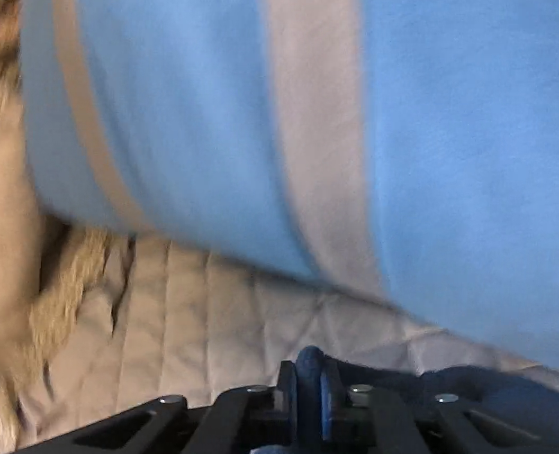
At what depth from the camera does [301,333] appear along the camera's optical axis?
20.1 centimetres

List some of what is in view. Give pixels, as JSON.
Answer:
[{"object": "dark blue fabric", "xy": [492, 389]}]

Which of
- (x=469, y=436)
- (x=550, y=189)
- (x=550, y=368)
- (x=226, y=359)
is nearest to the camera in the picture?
(x=469, y=436)

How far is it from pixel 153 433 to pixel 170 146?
0.488 ft

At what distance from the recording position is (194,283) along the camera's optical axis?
0.260 metres

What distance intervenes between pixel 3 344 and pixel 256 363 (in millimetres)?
322

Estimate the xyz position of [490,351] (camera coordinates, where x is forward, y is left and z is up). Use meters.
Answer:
(0.159, -0.098, -0.055)

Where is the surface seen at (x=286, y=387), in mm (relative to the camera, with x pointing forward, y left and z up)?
(98, -1, -42)

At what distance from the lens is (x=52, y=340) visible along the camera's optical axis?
0.333 meters

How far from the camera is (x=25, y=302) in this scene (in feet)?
1.205

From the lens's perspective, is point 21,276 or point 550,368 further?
point 21,276

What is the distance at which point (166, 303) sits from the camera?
0.259 m

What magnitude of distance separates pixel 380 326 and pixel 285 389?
0.101 metres

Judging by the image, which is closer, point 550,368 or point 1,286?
point 550,368

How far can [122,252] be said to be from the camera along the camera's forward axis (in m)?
0.366

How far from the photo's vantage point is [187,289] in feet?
0.851

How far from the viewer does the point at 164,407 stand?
80 mm
